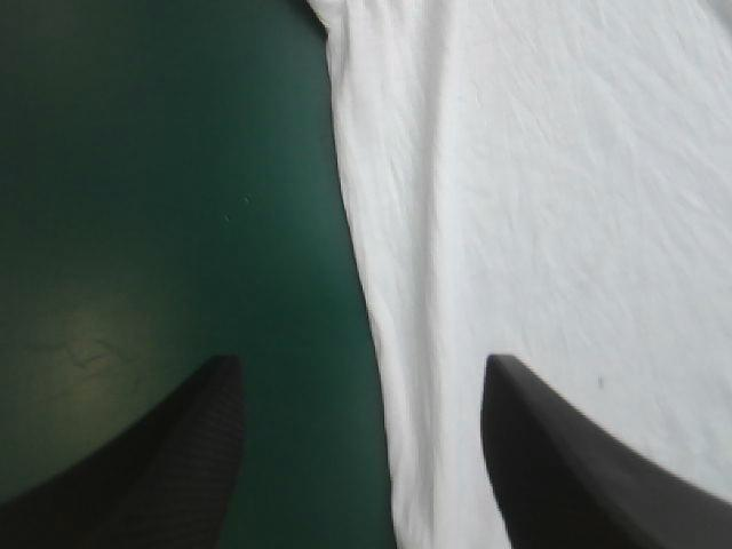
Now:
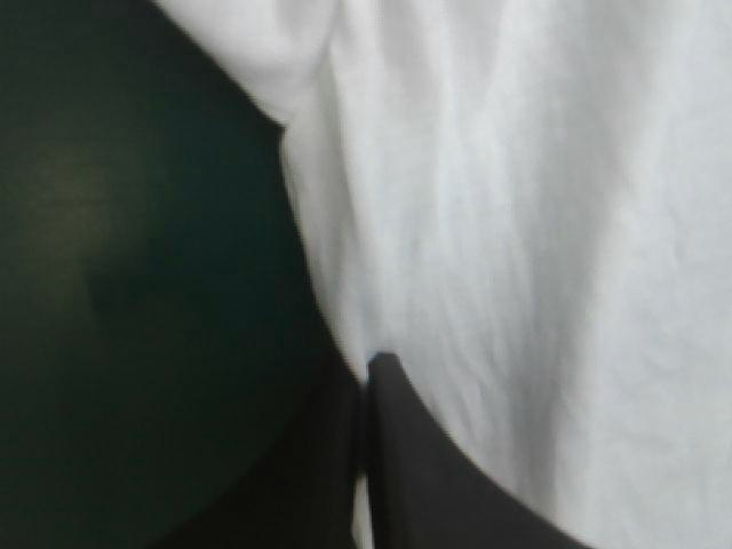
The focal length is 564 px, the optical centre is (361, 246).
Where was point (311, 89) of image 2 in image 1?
[344, 36]
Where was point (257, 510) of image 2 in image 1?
on the gripper
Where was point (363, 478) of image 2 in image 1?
on the gripper
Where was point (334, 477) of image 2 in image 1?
on the gripper
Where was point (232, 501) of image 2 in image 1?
on the gripper
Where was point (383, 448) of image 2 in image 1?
on the gripper
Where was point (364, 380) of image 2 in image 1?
on the gripper
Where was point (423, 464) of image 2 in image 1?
on the gripper
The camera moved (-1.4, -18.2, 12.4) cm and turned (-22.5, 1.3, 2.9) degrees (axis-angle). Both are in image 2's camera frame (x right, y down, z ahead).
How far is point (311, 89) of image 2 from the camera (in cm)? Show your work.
Match in image 1: (344, 36)
Lens distortion: small
Without the rotation = (344, 36) rotated by (22.5, -1.3, -2.9) degrees = (304, -277)
Parallax in y = -277 − 89 = -366 px
Pixels from centre = -277 − 246 = -523 px
Depth = (focal length × move down − pixels from centre × move ahead) / parallax = (564 × (-18.2) − (-523) × 12.4) / (-366) = (-10264.8 − (-6485.2)) / (-366) = -3779.6 / (-366) = 10.3 cm
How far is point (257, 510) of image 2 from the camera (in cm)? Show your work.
Match in image 1: it moves with the camera, so can't triangulate
Estimated depth ≈ 6.5 cm
